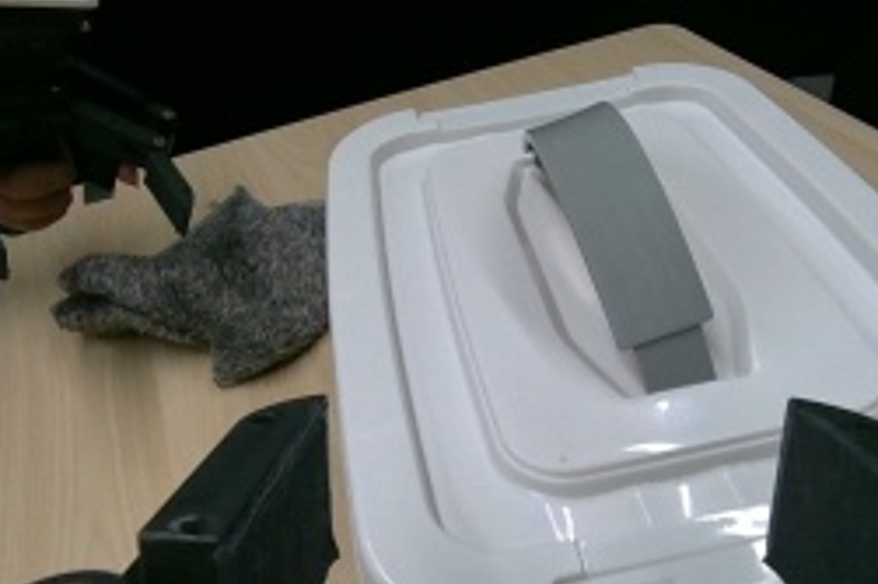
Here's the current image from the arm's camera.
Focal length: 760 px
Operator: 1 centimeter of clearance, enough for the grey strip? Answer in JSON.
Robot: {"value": false}
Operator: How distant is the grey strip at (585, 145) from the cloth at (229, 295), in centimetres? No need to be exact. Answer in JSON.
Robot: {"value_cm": 26}
